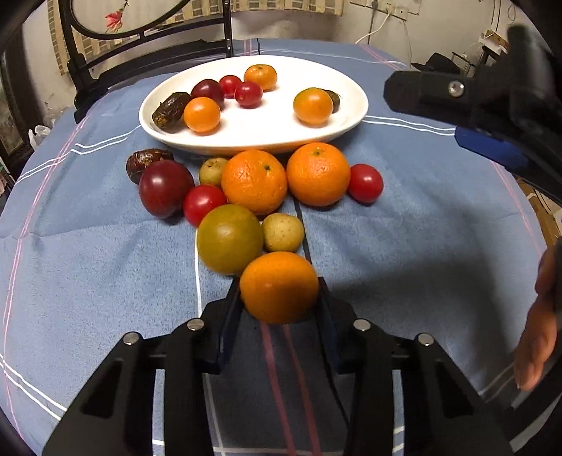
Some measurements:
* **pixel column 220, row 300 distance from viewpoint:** 94 mm
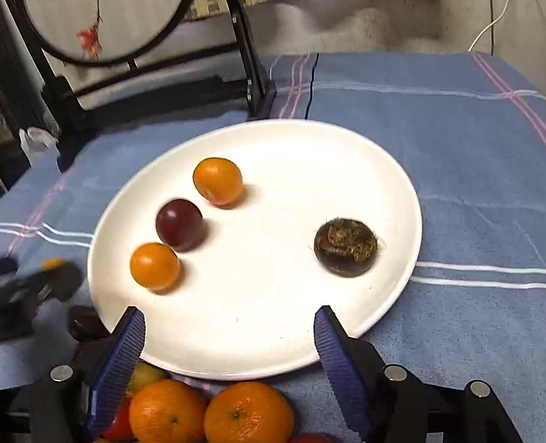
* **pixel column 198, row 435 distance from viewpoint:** 130 mm
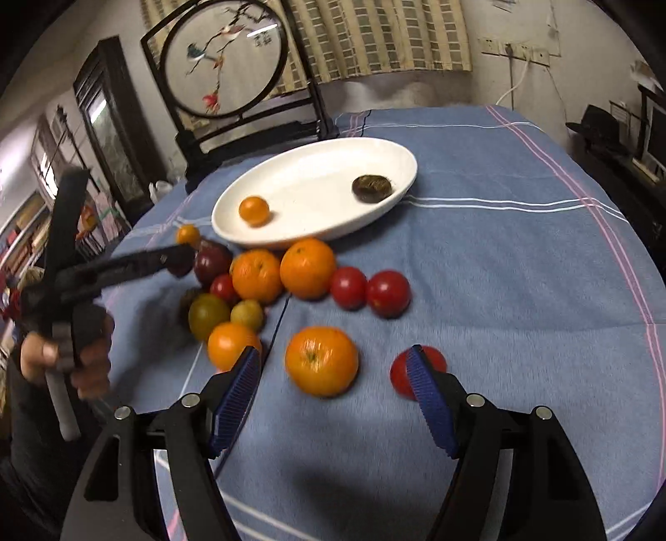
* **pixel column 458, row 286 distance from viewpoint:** 175 mm
